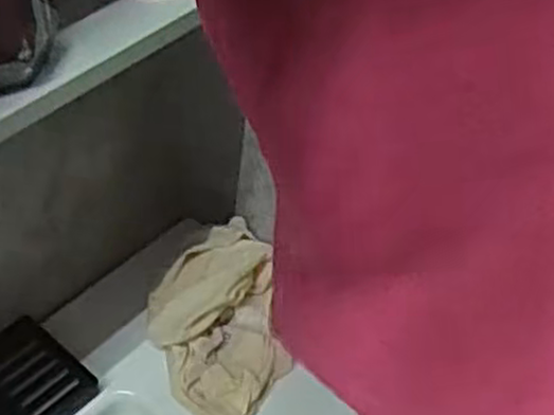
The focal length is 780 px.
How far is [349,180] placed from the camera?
374 mm

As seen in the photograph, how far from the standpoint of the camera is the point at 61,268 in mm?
737

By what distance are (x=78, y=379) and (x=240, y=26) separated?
0.425 meters

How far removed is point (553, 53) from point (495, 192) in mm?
65

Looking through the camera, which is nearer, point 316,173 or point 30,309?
point 316,173

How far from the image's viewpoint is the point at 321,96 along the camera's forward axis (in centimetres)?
35.6

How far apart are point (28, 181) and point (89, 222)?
0.263 ft

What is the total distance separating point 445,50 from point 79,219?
0.500 meters

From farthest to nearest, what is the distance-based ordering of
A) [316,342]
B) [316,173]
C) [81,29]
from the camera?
[81,29] > [316,342] > [316,173]

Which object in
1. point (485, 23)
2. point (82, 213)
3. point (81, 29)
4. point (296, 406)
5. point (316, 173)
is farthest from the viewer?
point (82, 213)

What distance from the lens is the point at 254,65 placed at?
1.160ft

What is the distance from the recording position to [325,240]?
1.324 feet

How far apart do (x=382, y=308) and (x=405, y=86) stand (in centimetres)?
11.5

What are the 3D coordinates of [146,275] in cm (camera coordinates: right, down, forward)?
(-12.8, 6.7, 76.4)

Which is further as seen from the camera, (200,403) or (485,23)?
(200,403)

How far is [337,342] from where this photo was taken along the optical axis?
1.394 feet

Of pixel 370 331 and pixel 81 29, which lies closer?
pixel 370 331

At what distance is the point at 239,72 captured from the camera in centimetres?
35.8

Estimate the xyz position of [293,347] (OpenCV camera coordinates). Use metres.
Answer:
(0.010, 0.082, 0.464)

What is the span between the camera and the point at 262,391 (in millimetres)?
661

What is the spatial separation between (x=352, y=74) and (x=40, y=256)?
0.462 m

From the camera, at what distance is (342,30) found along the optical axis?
0.337 m

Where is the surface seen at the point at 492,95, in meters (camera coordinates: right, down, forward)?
(0.086, -0.045, 0.325)
